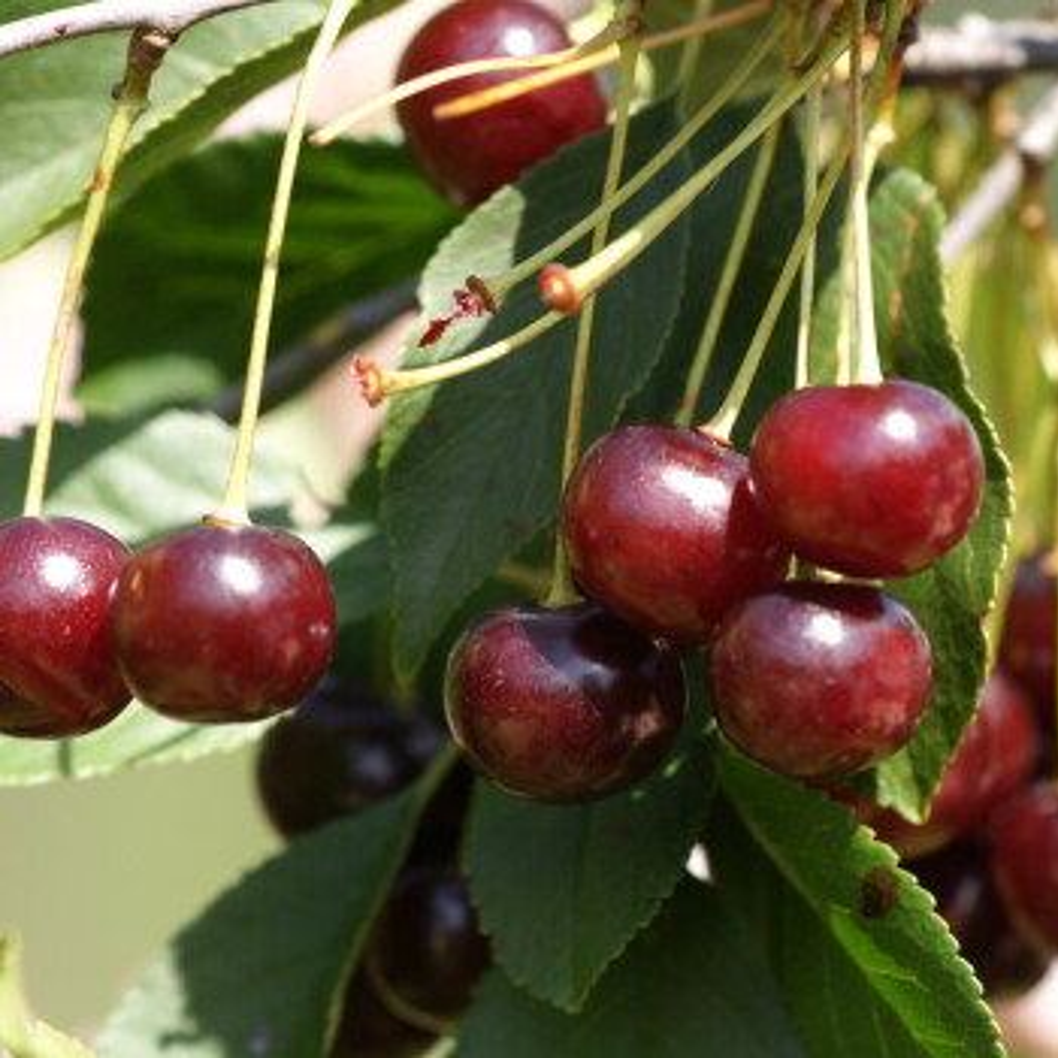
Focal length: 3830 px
Input: Give me the width of the dark red cherry at 563,702, please. A rough figure will do.
Output: about 0.02 metres
Input: In the real world, how long is the cherry stem at 83,243? A rough figure will do.
Output: about 0.04 metres
